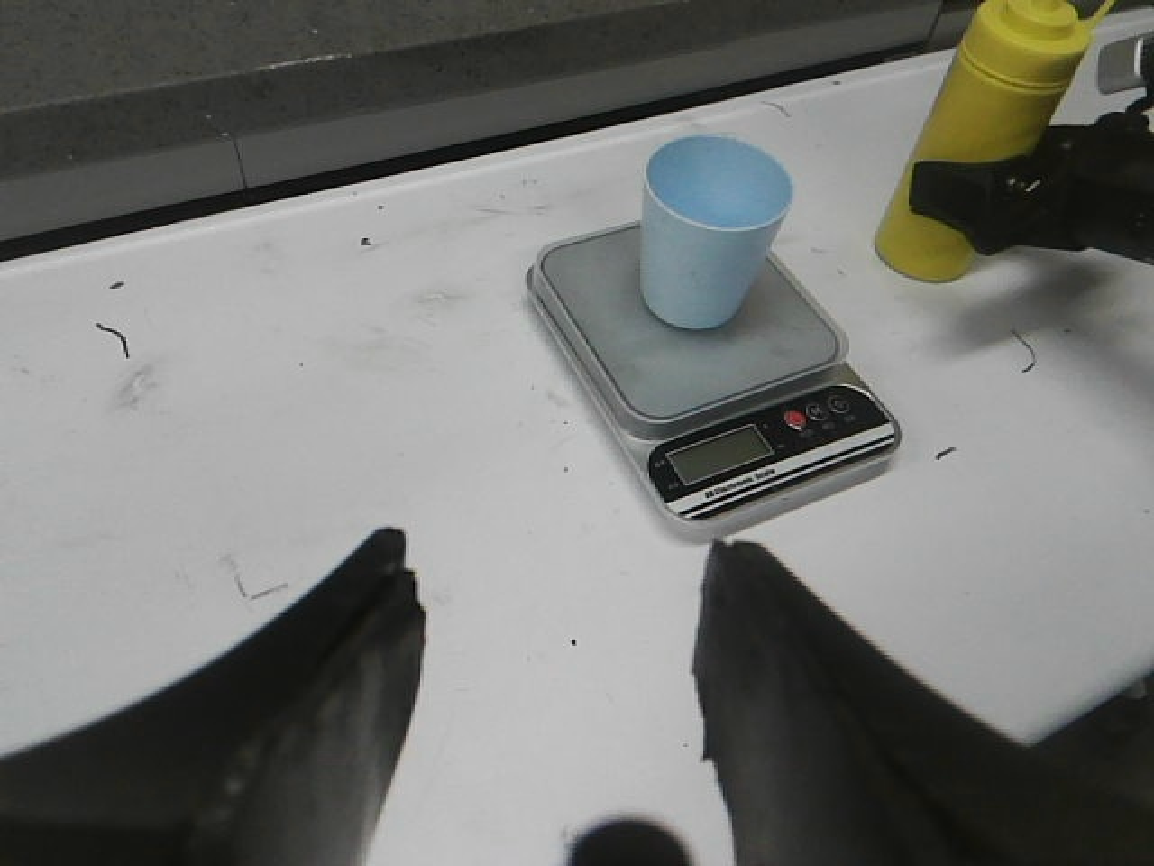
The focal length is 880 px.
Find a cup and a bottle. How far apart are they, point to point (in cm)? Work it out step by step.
Cup: at (714, 206), depth ≈ 47.9 cm
Bottle: at (1023, 46), depth ≈ 46.9 cm
Difference in the image plane ≈ 17.9 cm
Depth difference = 47.9 - 46.9 = 1.0 cm
Distance = √(difference in the image plane² + depth difference²) = √(17.9² + 1.0²) = 17.9 cm
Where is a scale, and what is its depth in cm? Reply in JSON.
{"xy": [743, 419], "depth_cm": 47.2}
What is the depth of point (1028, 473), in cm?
49.2
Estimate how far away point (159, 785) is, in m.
0.062
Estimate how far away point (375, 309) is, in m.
0.533
